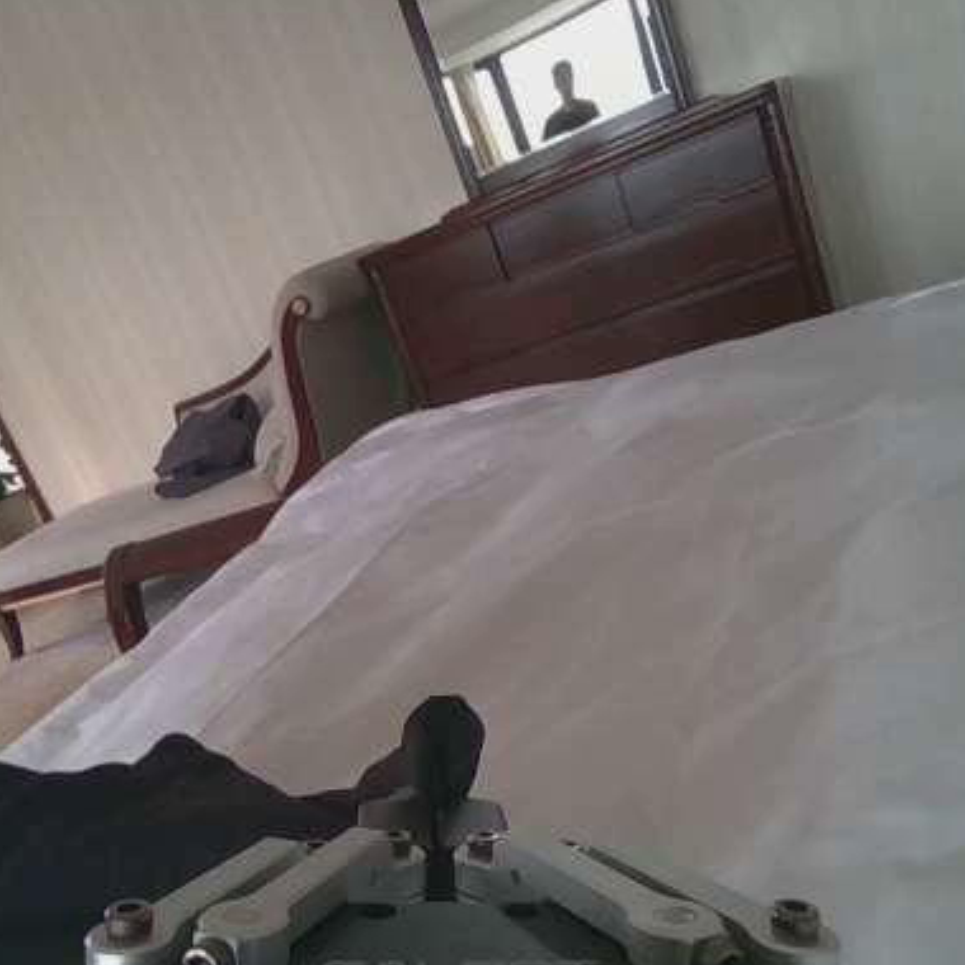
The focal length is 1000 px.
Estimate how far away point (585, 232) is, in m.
2.603
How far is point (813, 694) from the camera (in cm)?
42.8
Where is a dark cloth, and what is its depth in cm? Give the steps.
Pixel: (212, 448)
Edge pixels: (155, 470), (257, 425)
Apparent size = sqrt((257 - 155)^2 + (470 - 425)^2) = 111 px
True size: about 39.5 cm
Depth = focal length * true size / apparent size = 1000 * 39.5 / 111 = 355.9 cm
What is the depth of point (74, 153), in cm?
364.3
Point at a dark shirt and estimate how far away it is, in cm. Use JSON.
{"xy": [577, 113], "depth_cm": 289.3}
